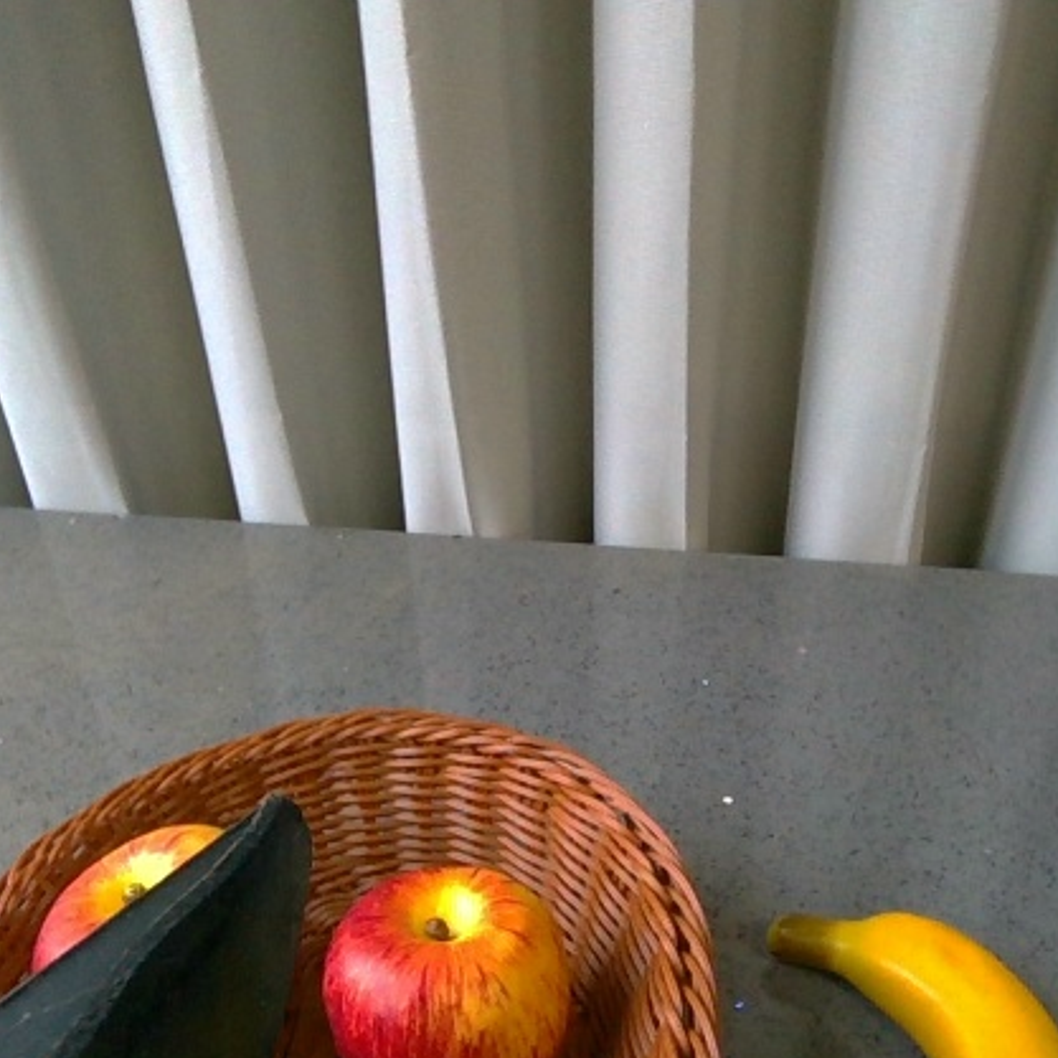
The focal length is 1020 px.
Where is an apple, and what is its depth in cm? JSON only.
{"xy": [447, 998], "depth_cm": 28.0}
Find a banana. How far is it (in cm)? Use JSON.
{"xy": [988, 1036], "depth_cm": 32.7}
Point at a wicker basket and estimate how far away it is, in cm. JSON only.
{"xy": [402, 790], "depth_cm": 40.4}
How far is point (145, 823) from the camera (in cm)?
37.1
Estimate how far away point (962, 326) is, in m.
0.605
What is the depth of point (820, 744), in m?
0.513
